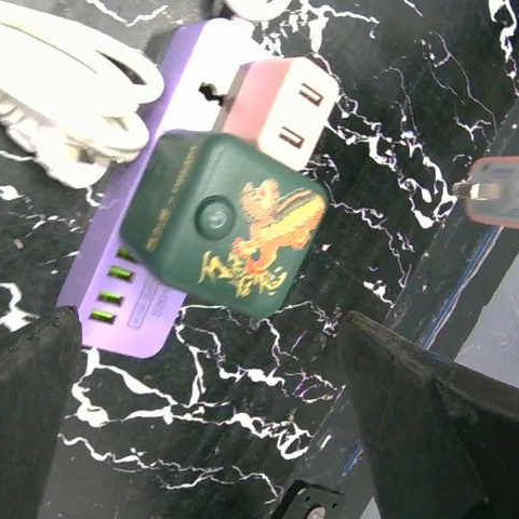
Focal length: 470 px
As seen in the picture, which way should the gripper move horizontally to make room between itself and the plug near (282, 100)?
left
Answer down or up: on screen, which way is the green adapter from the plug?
down
